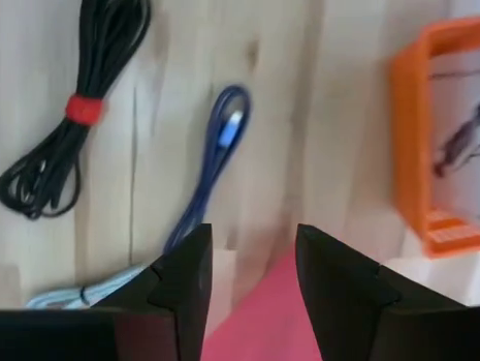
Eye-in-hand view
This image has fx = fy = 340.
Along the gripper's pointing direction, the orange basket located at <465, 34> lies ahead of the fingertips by 12.4 cm.
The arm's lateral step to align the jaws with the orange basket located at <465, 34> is 13.2 cm right.
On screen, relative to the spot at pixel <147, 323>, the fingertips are higher.
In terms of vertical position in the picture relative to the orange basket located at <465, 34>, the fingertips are further down.
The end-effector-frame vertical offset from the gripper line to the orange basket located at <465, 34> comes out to 7.0 cm up.
